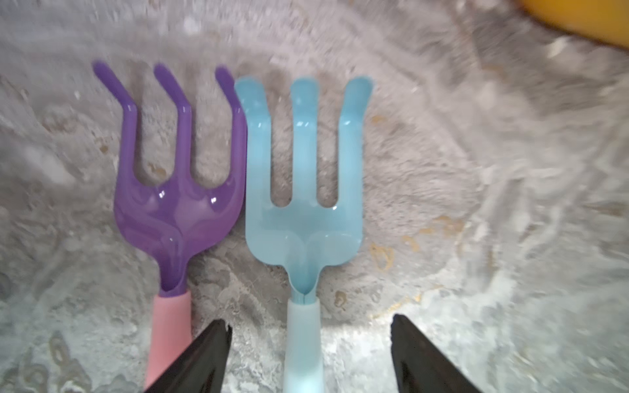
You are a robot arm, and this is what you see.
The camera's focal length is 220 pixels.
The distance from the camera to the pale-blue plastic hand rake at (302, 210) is 12.3 centimeters.
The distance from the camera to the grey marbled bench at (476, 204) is 12.8 centimeters.
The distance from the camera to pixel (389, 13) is 12.8 centimeters.
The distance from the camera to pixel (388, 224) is 12.7 centimeters.
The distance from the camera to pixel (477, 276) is 12.8 centimeters.
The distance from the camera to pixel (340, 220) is 12.3 centimeters.
